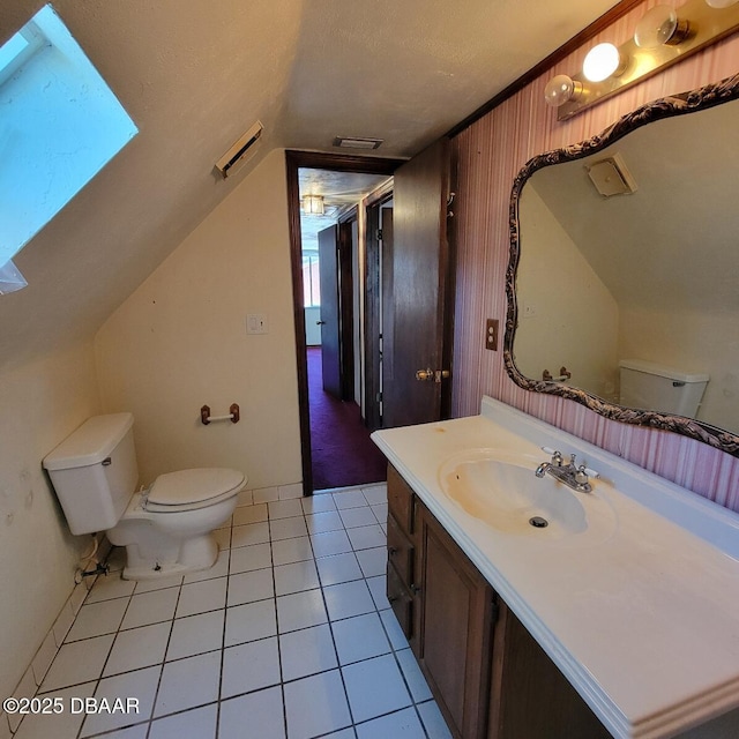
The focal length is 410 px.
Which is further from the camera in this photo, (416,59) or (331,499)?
(331,499)

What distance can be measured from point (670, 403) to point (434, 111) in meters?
1.43

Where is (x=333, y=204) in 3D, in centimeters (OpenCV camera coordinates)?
(-36, -164, 404)

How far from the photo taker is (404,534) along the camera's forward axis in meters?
1.41

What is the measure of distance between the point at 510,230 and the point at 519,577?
1213mm

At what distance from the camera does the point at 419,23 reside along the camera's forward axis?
44.3 inches

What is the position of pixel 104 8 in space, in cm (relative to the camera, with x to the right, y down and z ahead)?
(-38, -51, 58)

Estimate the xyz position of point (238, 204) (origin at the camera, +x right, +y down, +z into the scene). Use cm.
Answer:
(-69, -87, 215)

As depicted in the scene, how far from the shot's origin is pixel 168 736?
1.22 meters

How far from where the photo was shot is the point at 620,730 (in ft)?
1.80

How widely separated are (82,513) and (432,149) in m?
2.14

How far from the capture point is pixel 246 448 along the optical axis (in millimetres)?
2453

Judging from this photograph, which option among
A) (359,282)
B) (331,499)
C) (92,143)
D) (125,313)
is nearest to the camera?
(92,143)

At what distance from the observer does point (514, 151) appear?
59.4 inches

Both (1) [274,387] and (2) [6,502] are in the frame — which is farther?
(1) [274,387]

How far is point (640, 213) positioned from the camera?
1062mm

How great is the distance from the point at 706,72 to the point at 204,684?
2226 millimetres

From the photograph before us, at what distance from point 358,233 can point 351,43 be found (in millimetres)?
2570

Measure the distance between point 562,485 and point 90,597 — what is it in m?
1.96

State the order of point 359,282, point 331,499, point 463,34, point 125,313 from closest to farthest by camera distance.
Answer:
point 463,34 → point 125,313 → point 331,499 → point 359,282

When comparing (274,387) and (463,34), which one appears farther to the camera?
(274,387)

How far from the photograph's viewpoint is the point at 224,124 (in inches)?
50.1

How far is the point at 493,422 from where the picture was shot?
166cm
